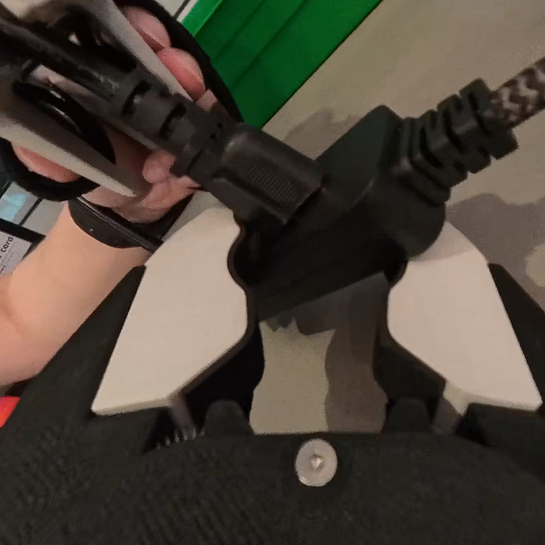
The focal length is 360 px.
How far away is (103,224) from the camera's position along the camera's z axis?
242 mm

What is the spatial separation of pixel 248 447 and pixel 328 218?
0.162 feet

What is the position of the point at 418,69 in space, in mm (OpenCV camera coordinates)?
(97, -135, 206)

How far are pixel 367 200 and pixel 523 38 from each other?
0.169 meters

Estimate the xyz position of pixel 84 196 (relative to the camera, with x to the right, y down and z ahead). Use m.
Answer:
(-0.097, -0.043, 0.201)

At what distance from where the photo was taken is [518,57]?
0.495 feet

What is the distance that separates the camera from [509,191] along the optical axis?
134 millimetres

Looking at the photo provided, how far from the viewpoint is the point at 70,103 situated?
0.392 feet

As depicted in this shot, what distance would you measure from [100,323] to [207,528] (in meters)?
0.049

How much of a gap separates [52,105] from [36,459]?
0.321 ft

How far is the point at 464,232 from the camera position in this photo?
145 millimetres

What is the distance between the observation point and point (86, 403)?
7.1cm

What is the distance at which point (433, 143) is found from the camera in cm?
7.1

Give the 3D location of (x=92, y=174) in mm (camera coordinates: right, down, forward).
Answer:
(-51, -30, 109)

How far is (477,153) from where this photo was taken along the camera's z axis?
0.233ft

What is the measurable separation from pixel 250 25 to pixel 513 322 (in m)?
0.314

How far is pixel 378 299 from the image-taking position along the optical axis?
170mm
